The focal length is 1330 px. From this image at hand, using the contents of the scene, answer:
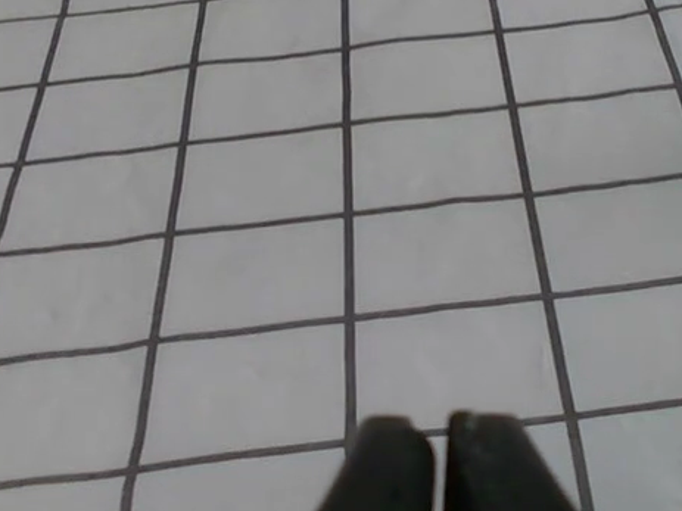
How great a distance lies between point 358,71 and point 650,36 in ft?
0.29

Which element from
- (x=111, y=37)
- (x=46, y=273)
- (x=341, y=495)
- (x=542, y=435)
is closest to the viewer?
(x=341, y=495)

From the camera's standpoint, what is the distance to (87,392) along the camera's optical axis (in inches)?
12.47

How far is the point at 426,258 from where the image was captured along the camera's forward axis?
0.33 m

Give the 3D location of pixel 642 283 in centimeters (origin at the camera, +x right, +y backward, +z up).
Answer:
(7.2, -31.5, -0.7)

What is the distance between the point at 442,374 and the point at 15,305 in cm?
11.3

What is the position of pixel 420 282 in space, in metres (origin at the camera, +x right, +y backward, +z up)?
(0.020, -0.327, -0.007)

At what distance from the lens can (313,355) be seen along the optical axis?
31.4 cm

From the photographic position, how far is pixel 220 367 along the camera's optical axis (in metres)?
0.32

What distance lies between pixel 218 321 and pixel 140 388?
0.03m

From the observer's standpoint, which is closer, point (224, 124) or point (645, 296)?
point (645, 296)

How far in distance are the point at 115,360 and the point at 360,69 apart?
12.6cm

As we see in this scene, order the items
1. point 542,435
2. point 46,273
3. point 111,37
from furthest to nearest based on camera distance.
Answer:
1. point 111,37
2. point 46,273
3. point 542,435

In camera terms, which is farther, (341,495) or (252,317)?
(252,317)

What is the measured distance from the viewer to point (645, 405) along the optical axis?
0.29 metres

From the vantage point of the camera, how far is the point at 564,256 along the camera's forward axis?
32.6 centimetres

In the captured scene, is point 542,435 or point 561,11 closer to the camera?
point 542,435

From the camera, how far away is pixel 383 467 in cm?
10.4

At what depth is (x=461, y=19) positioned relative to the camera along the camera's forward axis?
411mm

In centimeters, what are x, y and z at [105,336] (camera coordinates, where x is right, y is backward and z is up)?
(-5.7, -32.9, -2.0)

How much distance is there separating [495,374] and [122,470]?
0.279 feet

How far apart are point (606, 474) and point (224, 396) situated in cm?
8.9

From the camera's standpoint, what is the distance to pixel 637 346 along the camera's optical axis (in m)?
0.30
